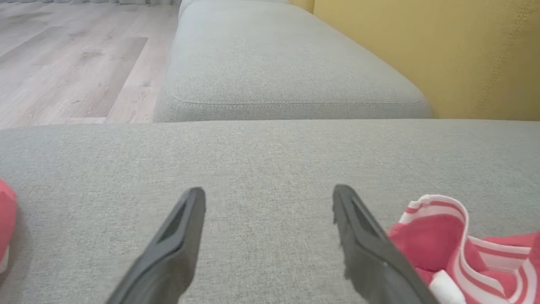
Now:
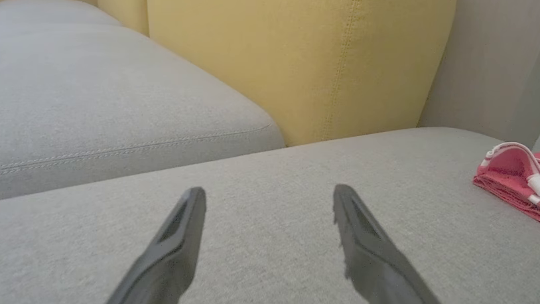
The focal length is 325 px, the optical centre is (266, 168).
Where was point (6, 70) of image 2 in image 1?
[222, 38]
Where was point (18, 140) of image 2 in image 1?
[242, 87]
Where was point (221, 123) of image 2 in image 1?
[381, 94]
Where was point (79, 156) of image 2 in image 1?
[278, 104]
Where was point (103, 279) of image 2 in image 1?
[323, 162]
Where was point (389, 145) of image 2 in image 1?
[537, 129]
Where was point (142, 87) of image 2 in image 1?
[320, 58]
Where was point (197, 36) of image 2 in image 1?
[362, 16]
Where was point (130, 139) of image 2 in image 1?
[312, 96]
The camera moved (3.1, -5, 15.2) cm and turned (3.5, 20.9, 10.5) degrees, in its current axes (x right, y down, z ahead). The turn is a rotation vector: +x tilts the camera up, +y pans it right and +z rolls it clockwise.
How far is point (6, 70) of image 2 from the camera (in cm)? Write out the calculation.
In image 1: (222, 38)
Lens distortion: too large to triangulate
Estimated depth ≈ 58.8 cm
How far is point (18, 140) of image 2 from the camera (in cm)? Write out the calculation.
In image 1: (242, 87)
Lens distortion: too large to triangulate
Estimated depth ≈ 40.0 cm
